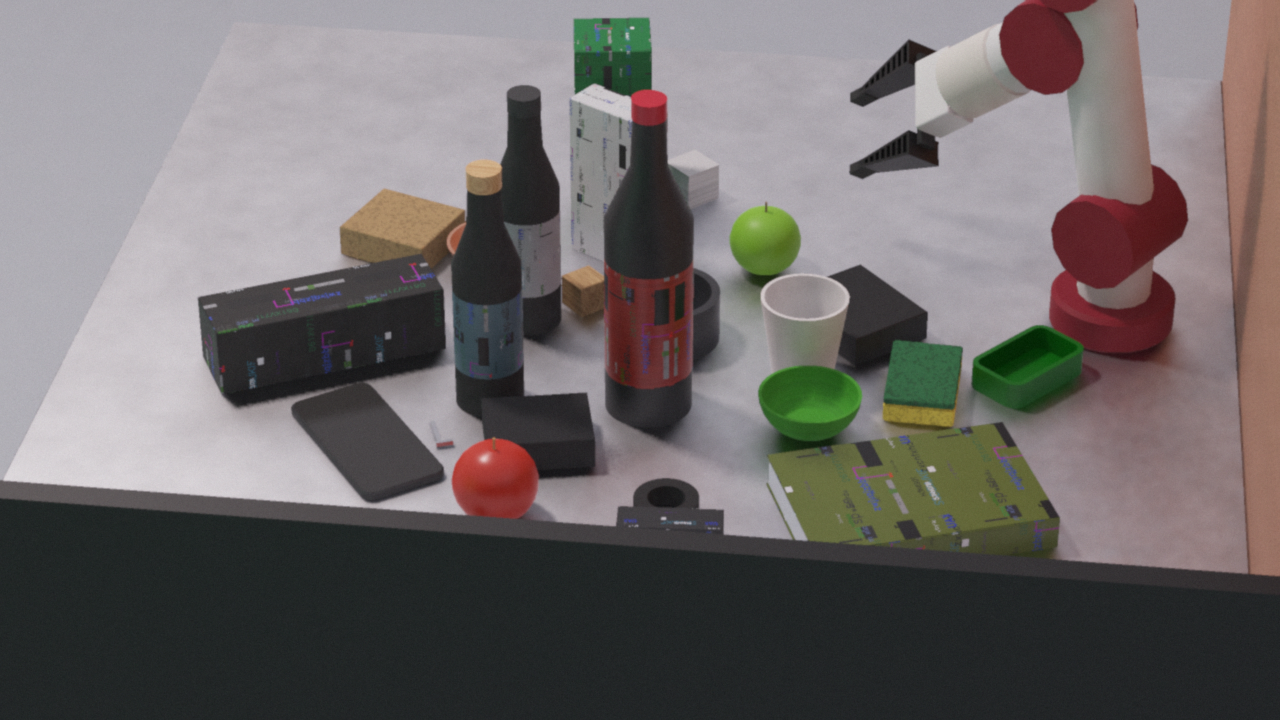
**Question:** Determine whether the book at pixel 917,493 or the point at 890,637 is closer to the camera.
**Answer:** Should be the point at 890,637.

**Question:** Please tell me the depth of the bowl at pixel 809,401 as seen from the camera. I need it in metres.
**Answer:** 2.76 m from the camera.

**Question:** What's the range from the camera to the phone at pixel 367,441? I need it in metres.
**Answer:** Close to 2.71 m.

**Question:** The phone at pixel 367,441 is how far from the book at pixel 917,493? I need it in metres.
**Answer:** ~0.47 m

